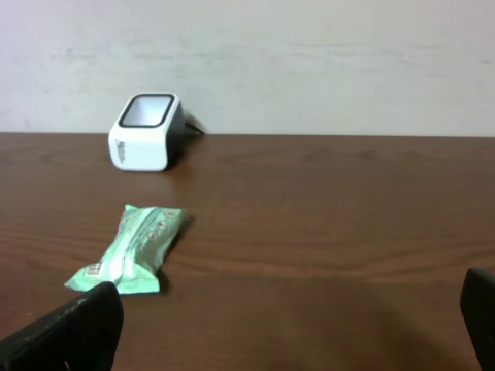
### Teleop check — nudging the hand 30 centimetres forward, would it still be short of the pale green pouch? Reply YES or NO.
NO

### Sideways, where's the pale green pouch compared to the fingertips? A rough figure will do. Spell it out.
left: thirteen centimetres

